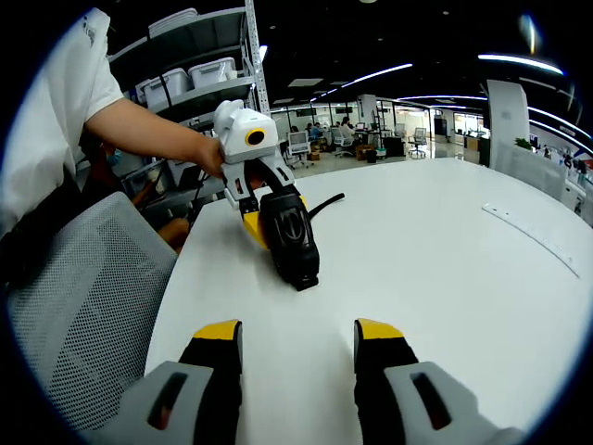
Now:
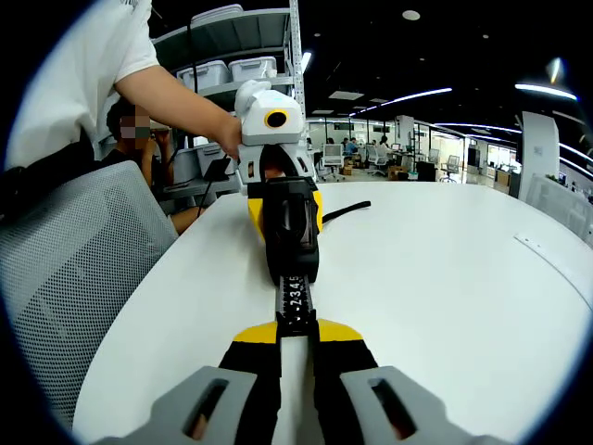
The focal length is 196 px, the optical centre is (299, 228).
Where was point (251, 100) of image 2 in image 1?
[229, 121]
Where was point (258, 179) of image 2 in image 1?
[247, 194]
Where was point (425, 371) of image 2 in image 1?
[420, 329]
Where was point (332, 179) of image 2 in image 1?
[301, 166]
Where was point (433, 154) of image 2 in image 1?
[398, 128]
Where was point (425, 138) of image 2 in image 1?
[389, 114]
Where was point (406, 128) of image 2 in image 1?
[369, 106]
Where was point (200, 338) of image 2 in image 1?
hidden
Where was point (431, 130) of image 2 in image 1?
[394, 105]
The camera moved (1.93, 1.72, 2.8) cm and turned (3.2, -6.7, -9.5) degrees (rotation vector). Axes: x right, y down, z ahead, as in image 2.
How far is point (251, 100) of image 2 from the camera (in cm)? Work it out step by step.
Same point in image 1: (229, 121)
Lens distortion: too large to triangulate
Estimated depth ~ 19.2 cm
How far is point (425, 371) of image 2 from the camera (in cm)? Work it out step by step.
Same point in image 1: (420, 329)
Lens distortion: too large to triangulate
Estimated depth ~ 7.6 cm
